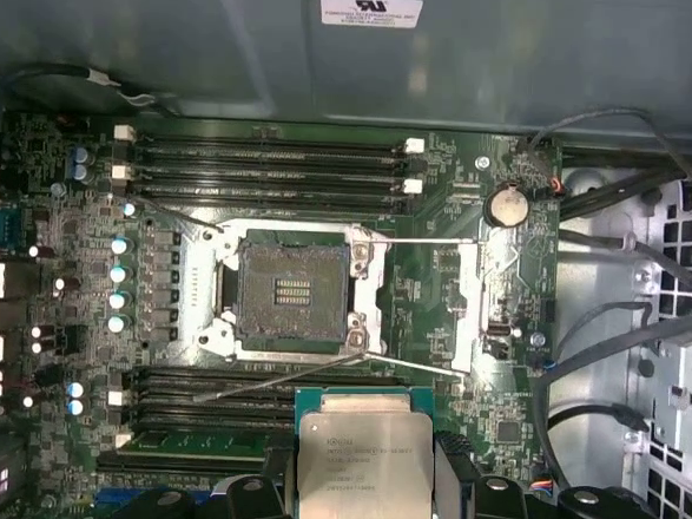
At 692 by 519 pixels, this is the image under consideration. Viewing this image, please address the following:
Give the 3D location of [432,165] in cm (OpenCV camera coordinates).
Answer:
(4.7, -5.1, 25.6)

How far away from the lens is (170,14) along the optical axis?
0.487 feet

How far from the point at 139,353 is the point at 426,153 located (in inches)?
7.49

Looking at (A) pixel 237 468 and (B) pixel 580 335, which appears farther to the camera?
(B) pixel 580 335

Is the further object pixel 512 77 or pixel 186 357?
pixel 186 357

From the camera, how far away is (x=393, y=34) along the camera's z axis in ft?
0.516

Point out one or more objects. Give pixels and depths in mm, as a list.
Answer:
- gripped cpu (364, 467): 142 mm
- motherboard (467, 205): 256 mm

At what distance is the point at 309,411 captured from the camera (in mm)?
143

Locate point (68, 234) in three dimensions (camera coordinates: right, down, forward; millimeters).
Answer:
(-151, -14, 249)

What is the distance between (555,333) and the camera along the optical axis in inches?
10.69

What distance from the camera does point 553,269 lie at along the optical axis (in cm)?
25.8

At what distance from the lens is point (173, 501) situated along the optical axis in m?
0.096

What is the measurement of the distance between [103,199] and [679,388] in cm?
28.1

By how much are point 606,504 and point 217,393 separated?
0.647 feet

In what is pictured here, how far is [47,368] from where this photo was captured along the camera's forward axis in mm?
239

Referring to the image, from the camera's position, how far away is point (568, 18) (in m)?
0.138

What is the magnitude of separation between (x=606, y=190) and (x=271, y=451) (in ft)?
0.780

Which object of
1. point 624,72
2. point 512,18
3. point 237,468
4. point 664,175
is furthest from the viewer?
point 664,175
